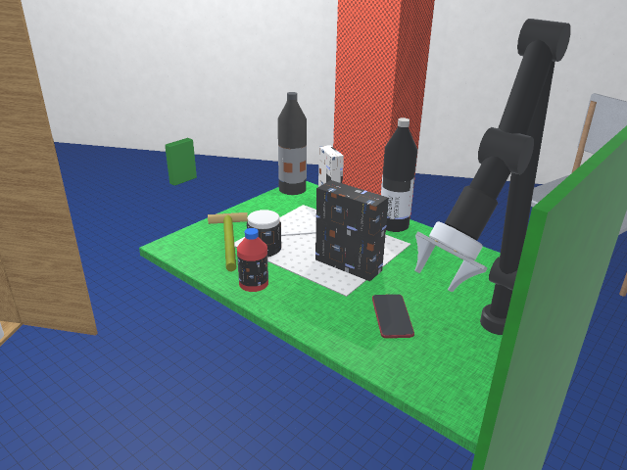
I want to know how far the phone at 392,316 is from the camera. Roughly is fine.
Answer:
about 4 feet
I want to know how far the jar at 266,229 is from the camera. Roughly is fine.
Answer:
about 4 feet
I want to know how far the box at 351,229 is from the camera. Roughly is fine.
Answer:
about 4 feet
